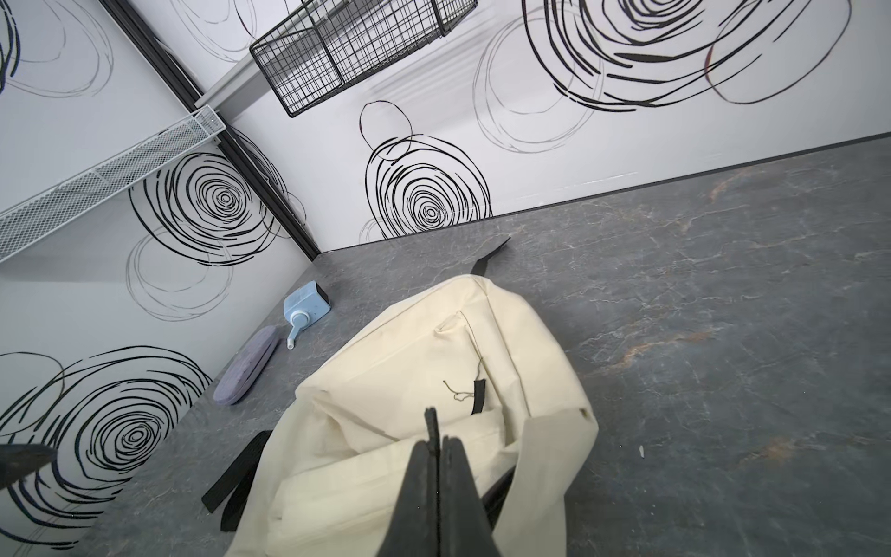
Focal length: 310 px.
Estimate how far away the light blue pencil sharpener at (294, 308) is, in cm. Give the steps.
True size ≈ 7.2 cm
Endpoints: (285, 299), (311, 324)
Size in pixels = √((311 - 285)² + (324 - 299)²) = 36 px
Depth = focal length · true size / size in pixels = 310 · 7.2 / 36 = 62.0 cm
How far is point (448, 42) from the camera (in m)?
0.504
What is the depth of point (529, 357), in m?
0.292
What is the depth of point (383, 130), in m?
0.649
